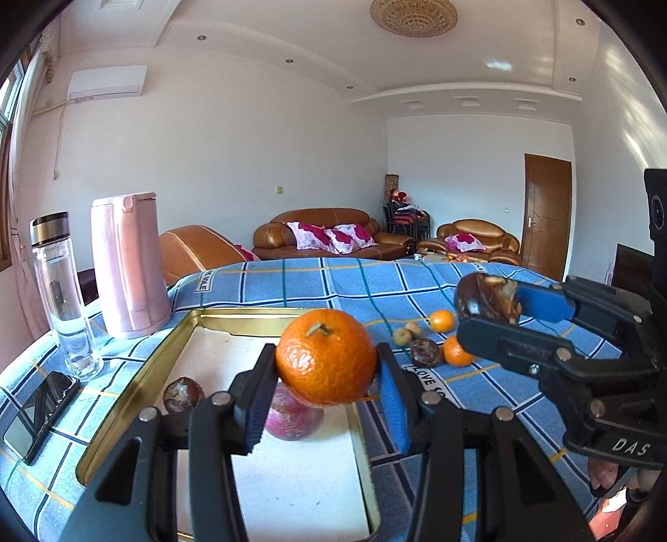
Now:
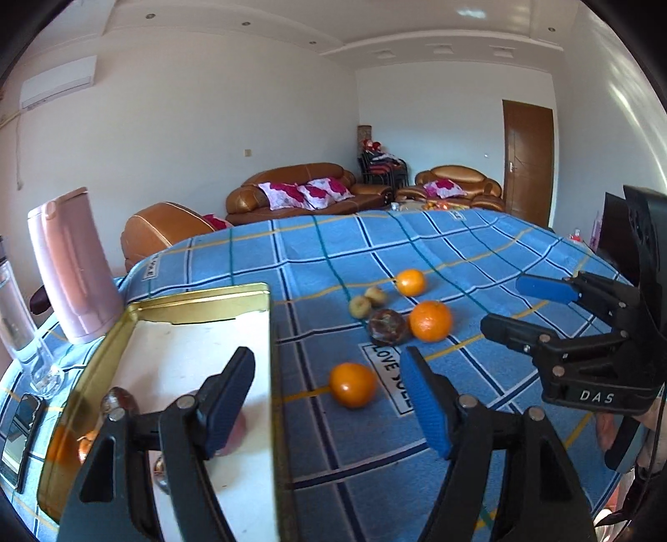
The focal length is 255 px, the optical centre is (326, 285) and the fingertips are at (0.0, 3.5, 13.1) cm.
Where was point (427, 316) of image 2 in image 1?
[457, 344]
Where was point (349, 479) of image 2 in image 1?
[403, 460]
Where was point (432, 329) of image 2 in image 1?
[461, 355]
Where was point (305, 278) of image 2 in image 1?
[352, 311]
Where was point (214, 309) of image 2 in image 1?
[273, 326]
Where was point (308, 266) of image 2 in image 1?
[354, 301]
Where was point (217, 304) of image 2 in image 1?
[276, 322]
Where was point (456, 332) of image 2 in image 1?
[479, 360]
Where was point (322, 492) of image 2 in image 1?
[383, 470]
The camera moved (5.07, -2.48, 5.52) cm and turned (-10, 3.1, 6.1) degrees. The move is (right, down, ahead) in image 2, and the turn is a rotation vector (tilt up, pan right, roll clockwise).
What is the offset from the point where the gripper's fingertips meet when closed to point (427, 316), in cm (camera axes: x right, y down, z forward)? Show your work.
In image 1: (457, 344)
Lens distortion: too large to triangulate
Depth ≈ 23.8 cm
Right of the camera ≈ 10.0 cm
Down from the camera ≈ 3.1 cm
Offset = (right, down, depth) - fingertips = (10.0, 3.1, 23.8) - (0.0, 3.5, 13.1) = (10.0, -0.4, 10.7) cm
Between the fingers? no
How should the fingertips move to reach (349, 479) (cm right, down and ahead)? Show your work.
In image 1: (403, 460)
Lens distortion: large, but it mostly cancels out here
Corrected for the turn = (403, 460) rotated by (10, -3.1, -6.1) degrees = (396, 392)
Shift in y = 392 - 479 = -87 px
Pixels from centre = 392 - 285 = 107 px
Depth = (focal length × move down - pixels from centre × move ahead) / shift = (255 × (-2.48) - 107 × 5.52) / (-87) = (-632.4 - 590.64) / (-87) = -1223.04 / (-87) = 14.1 cm
Right of the camera ≈ 1.7 cm
Down from the camera ≈ 13.7 cm
Offset = (right, down, depth) - fingertips = (1.7, 13.7, 14.1) - (0.0, 3.5, 13.1) = (1.7, 10.2, 1.0) cm
Between the fingers? no
